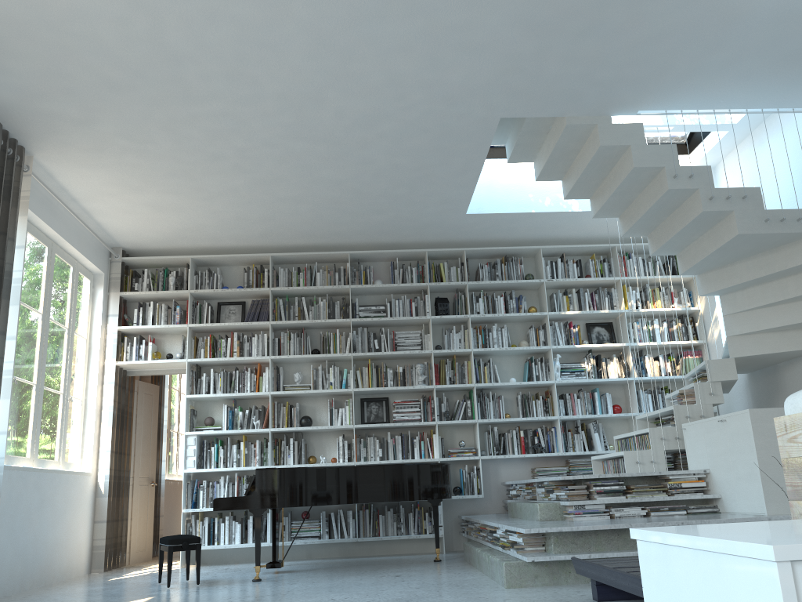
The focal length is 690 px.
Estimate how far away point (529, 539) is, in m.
4.518
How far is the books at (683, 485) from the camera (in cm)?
516.2
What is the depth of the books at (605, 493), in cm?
511.5
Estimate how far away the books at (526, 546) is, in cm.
452.0
